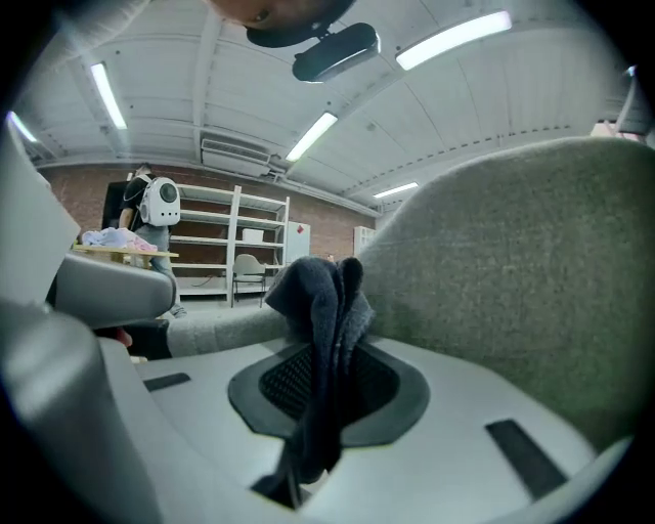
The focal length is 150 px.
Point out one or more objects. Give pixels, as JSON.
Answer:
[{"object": "dark blue cloth", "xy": [321, 298]}]

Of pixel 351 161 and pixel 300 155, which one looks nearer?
pixel 300 155

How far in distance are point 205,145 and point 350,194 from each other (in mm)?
3709

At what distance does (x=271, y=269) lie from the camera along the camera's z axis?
331.5 cm

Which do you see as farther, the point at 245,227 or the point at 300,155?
the point at 245,227

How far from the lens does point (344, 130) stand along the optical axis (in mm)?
2186

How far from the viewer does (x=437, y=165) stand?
8.449ft

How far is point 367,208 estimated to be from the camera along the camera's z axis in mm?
5047

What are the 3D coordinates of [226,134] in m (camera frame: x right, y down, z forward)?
(-1.681, -1.963, 1.810)

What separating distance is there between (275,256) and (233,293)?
124.1cm

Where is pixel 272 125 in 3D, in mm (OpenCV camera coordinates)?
(-965, -2154, 1994)

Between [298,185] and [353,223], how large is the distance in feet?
7.84

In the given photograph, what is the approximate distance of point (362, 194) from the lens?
4.68 m

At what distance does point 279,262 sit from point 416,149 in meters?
3.58

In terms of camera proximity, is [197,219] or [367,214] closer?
[197,219]

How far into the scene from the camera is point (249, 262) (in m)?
1.98

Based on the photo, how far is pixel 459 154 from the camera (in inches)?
83.84

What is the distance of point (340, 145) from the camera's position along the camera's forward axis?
259.0cm
